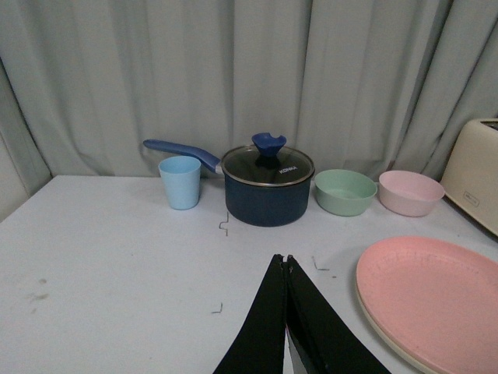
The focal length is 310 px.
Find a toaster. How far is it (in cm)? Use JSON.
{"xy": [469, 181], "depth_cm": 57.8}
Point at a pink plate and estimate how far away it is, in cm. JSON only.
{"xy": [428, 291], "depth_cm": 41.8}
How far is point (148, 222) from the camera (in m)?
0.561
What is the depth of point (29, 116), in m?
0.596
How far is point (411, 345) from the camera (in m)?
0.341
